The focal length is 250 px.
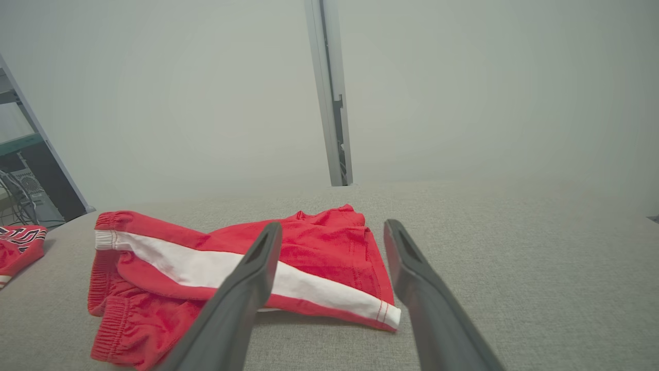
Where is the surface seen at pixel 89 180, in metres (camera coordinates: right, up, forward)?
(-0.860, 0.090, 0.884)

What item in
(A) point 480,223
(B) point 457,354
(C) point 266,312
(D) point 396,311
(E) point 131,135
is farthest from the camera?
(E) point 131,135

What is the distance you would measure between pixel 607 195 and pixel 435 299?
45.7 cm

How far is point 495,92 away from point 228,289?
30.12 inches

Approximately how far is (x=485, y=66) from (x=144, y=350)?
79.5 centimetres

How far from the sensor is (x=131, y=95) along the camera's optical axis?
72.6 centimetres

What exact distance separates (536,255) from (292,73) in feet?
2.105

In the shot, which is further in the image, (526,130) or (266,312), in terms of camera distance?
(526,130)

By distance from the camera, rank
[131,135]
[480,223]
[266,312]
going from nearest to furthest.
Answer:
1. [266,312]
2. [480,223]
3. [131,135]

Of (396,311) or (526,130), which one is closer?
(396,311)

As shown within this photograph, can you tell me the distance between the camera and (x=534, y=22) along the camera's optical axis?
0.543 meters

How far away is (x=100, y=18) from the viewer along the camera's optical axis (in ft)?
2.092

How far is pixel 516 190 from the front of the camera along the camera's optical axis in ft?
1.245

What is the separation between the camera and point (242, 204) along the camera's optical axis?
45.1 centimetres

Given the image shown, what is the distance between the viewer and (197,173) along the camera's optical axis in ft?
2.693

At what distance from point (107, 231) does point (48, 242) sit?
349 millimetres

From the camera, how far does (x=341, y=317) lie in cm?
20.1

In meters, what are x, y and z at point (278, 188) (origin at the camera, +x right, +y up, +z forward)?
(-0.159, 0.051, 0.789)

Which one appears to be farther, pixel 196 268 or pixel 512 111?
pixel 512 111

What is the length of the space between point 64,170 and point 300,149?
34.51 inches

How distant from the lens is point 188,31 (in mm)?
635

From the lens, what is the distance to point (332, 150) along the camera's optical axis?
74.0cm

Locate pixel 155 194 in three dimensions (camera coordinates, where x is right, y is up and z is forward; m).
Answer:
(-0.610, 0.037, 0.879)
